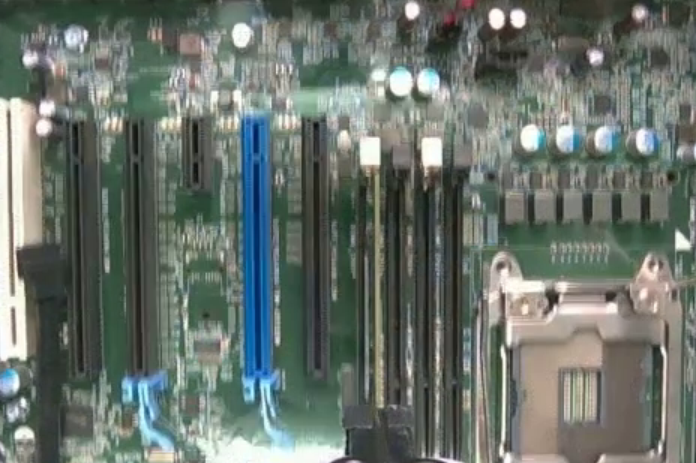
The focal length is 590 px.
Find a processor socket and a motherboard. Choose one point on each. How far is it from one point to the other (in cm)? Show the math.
Processor socket: at (584, 385), depth ≈ 21.4 cm
Motherboard: at (206, 71), depth ≈ 21.0 cm
Gap in the image plane ≈ 17.7 cm
Depth gap = 21.4 - 21.0 = 0.4 cm
Total distance = √(gap in the image plane² + depth gap²) = √(17.7² + 0.4²) = 17.7 cm
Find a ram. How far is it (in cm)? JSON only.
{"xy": [374, 283], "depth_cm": 21.2}
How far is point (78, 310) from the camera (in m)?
0.204
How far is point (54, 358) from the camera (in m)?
0.203
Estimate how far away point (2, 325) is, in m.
0.196
